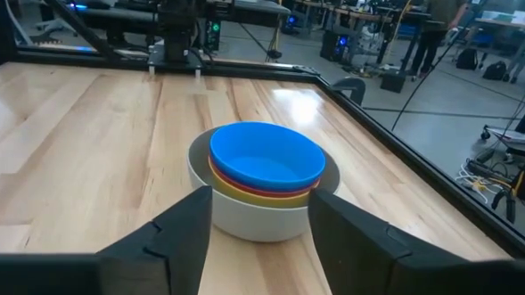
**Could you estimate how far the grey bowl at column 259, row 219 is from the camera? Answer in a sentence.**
The camera is 0.249 meters from the grey bowl at column 259, row 219.

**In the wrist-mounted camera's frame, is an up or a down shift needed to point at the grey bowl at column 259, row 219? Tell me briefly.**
Down, in the camera frame.

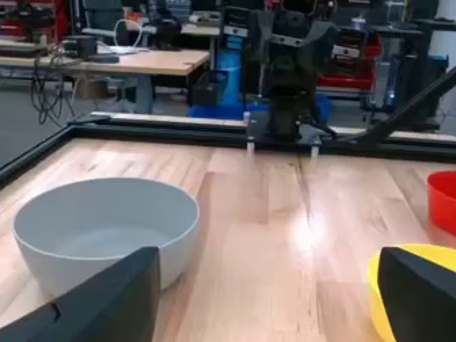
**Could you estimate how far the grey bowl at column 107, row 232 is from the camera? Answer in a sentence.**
The camera is 0.453 meters from the grey bowl at column 107, row 232.

